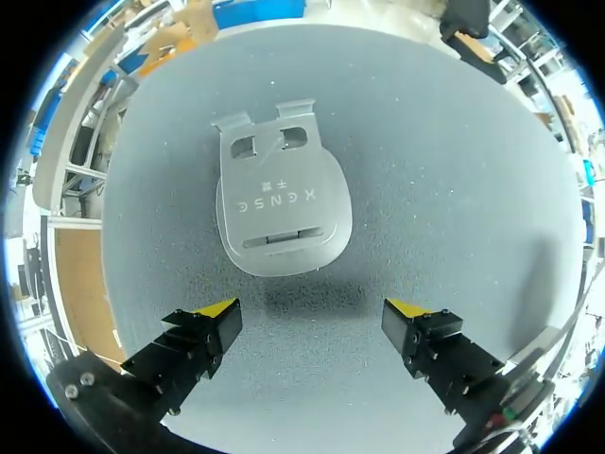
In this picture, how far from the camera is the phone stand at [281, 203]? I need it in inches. Estimated at 4.0 in.
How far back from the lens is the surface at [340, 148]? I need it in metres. Somewhere near 0.124 m.
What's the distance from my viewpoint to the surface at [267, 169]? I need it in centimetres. The camera is 10.2 cm from the surface at [267, 169].
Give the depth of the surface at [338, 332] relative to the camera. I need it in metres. Depth: 0.122 m.
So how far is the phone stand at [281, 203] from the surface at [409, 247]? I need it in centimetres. 8.9 cm
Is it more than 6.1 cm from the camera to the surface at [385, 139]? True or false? true
